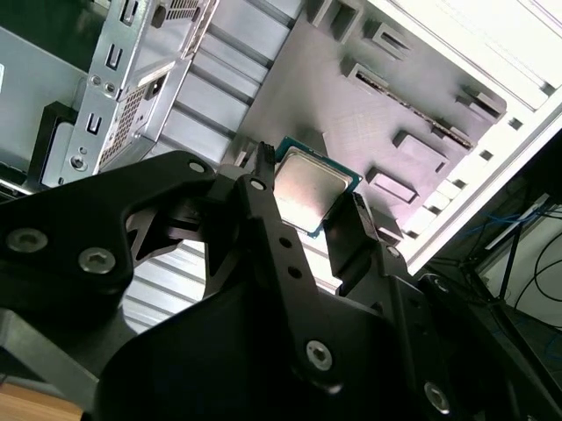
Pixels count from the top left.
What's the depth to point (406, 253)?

43.4 centimeters

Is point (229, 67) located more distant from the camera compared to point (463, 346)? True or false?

true

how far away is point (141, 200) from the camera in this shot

8.6 centimeters

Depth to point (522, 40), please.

31.1 centimeters

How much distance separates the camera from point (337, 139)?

35.4 centimeters

